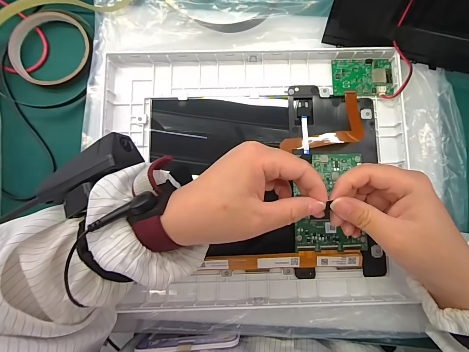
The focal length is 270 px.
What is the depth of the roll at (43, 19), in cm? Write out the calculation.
Opposite edges: (7, 48), (90, 48)
Actual size ≈ 9.1 cm
Apparent size = 90 - 7 = 83 px
Depth = focal length * actual size / apparent size = 270 * 9.1 / 83 = 29.6 cm
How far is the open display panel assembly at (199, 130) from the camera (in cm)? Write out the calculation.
Opposite edges: (103, 130), (413, 130)
Actual size ≈ 32.6 cm
Apparent size = 413 - 103 = 310 px
Depth = focal length * actual size / apparent size = 270 * 32.6 / 310 = 28.4 cm
